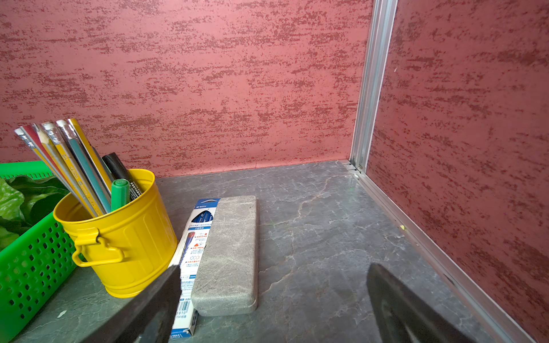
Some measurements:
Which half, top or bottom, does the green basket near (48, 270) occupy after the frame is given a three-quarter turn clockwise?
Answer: bottom
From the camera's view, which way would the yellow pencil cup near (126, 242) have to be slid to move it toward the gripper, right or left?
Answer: right
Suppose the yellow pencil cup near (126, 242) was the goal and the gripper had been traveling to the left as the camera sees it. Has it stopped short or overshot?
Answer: stopped short
